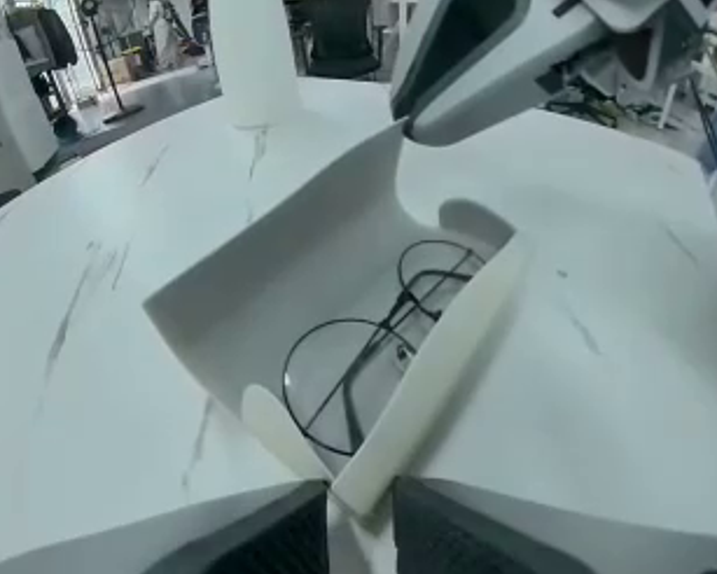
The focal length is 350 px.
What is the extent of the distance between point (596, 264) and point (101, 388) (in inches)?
11.05

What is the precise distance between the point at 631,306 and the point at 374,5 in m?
3.33

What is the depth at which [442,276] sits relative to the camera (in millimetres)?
176

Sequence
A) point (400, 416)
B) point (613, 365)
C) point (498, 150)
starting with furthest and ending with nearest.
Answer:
1. point (498, 150)
2. point (613, 365)
3. point (400, 416)

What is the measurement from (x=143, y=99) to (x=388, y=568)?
4592mm

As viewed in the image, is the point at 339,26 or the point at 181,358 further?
the point at 339,26

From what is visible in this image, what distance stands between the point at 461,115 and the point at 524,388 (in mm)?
127

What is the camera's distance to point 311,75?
2457 millimetres

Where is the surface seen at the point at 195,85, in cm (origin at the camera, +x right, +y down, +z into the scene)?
(-182.0, -230.2, 349.7)

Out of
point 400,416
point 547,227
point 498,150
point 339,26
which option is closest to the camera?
point 400,416

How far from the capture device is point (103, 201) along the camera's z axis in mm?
298

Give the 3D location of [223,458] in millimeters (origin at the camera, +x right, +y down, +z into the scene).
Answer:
(-53, 66, 121)

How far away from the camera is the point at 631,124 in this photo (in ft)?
9.07

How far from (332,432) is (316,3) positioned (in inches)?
121.60

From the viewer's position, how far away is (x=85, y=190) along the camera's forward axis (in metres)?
0.33

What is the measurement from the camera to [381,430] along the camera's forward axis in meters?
0.12

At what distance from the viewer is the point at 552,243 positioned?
20.4 cm

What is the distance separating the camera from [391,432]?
0.372 feet

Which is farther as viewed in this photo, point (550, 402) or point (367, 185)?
point (367, 185)

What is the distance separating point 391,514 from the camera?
105mm

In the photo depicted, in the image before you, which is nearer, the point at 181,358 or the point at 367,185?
the point at 181,358

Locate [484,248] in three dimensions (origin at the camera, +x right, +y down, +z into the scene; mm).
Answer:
(70, -22, 189)

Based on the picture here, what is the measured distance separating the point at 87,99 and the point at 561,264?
5.78m
